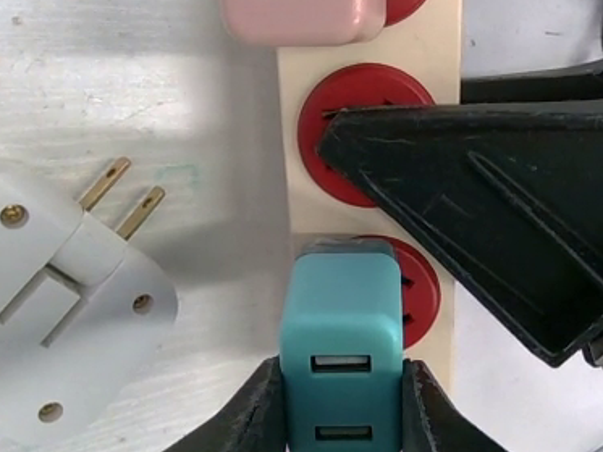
- When you look at this photo, can you tell me which of the two, the point at (406,341) or the point at (555,170), is positioned farther away from the camera that took it?
= point at (406,341)
- From the camera, how far is the point at (214,136) in cm? Number only.
= 18.8
- Measure the point at (380,380) to the point at (214,136), straight line. In cm, please. Number only.
= 9.3
